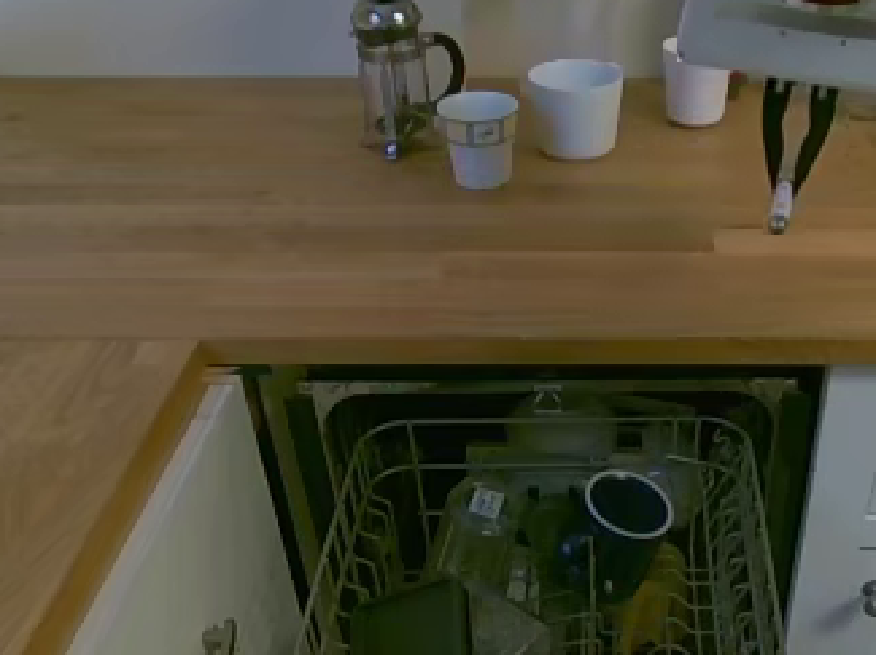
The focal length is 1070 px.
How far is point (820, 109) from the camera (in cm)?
82.1
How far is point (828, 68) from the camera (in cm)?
79.1
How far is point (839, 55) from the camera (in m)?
0.783
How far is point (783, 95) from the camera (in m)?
0.821
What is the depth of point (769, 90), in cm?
82.1
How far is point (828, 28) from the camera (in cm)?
77.5
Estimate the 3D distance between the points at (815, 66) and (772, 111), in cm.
5.1
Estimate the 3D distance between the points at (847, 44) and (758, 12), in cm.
6.9
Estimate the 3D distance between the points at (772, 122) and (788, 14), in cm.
8.6
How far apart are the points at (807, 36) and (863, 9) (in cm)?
4.4
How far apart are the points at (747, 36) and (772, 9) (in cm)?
2.5
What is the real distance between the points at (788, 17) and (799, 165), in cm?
12.0
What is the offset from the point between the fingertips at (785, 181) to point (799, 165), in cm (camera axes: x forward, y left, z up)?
-2.5, -0.6, 0.7
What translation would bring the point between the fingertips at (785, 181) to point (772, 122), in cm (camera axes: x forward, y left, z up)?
-4.4, 1.9, 3.6
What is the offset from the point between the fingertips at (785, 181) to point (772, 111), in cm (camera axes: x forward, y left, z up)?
-4.9, 2.0, 4.2
